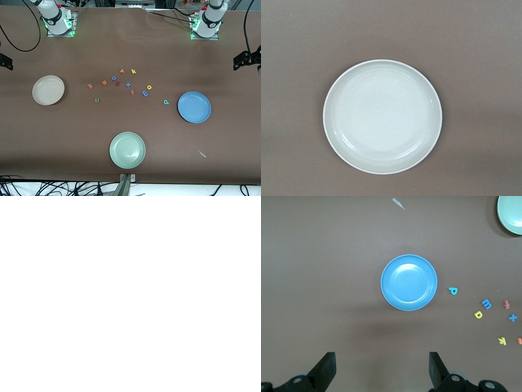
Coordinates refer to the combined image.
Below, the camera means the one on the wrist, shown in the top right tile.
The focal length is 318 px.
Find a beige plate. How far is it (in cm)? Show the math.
Pixel: (382, 116)
Edges: (322, 116), (442, 116)
Size in the image = 442 - 322 = 120 px
Physical size ≈ 20.0 cm
Depth = focal length × physical size / size in the image = 318 × 20.0 / 120 = 53.0 cm
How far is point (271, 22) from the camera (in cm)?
51.2
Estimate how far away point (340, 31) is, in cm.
51.8
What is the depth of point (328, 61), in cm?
52.9
